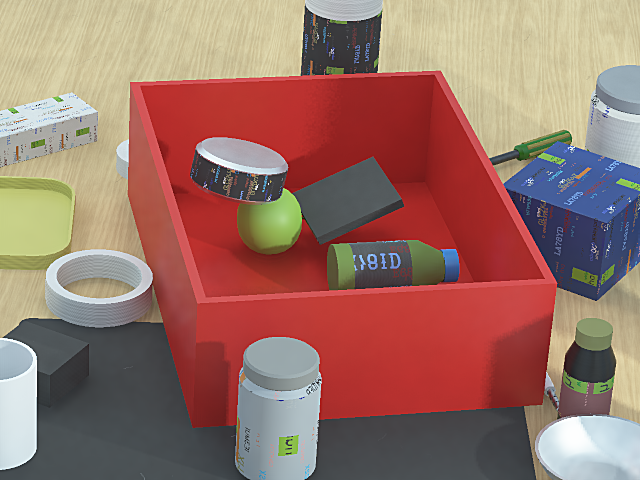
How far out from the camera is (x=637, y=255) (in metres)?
2.33

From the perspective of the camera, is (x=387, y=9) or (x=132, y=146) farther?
(x=387, y=9)

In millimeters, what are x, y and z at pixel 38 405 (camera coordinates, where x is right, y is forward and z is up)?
(-234, 2070, -137)

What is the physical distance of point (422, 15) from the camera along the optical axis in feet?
9.17

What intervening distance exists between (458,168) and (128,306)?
0.35m

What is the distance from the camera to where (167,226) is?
213.8 centimetres

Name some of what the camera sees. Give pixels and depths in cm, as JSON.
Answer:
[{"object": "tile", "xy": [347, 200], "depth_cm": 228.8}]

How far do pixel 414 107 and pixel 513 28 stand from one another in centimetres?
41.5

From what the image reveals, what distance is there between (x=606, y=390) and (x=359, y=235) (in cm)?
37.5

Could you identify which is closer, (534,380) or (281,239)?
(534,380)

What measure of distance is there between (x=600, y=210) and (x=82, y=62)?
65.9 cm

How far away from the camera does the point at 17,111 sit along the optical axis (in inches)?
96.84

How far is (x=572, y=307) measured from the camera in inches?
88.98

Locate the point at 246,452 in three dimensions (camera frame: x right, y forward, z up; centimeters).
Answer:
(-5.8, 197.6, -16.8)

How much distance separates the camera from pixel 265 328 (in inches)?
79.52

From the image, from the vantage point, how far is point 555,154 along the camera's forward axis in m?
2.34

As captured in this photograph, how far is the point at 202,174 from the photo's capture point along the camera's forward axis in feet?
7.29

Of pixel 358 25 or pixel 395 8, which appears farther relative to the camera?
pixel 395 8
